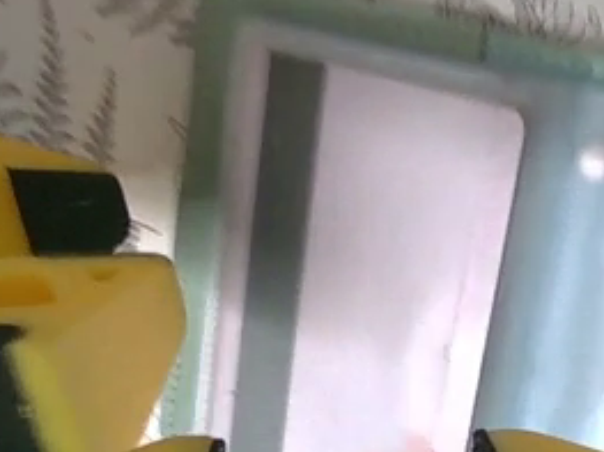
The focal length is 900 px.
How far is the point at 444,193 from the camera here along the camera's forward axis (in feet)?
0.501

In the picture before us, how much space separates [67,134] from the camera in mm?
212

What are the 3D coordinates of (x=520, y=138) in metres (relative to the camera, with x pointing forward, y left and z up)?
(0.146, -0.036, 0.014)

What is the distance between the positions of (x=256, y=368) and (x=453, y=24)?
0.077m

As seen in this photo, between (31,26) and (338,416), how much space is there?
116mm

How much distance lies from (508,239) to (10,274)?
77 millimetres

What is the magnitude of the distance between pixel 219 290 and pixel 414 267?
47mm

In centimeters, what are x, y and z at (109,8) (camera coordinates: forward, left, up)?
(19.5, 4.2, 4.8)

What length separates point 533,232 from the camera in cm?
14.4

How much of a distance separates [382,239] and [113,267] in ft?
0.150

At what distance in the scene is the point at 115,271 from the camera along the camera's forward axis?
0.462 feet

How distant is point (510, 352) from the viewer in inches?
5.87

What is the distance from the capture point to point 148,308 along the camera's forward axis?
0.140 m

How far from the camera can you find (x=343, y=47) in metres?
0.163

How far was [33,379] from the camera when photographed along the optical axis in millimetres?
117

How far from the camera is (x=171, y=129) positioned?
0.193m

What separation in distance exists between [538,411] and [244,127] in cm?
7.6

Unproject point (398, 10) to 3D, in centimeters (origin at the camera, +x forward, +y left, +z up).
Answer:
(15.4, -1.7, 3.8)
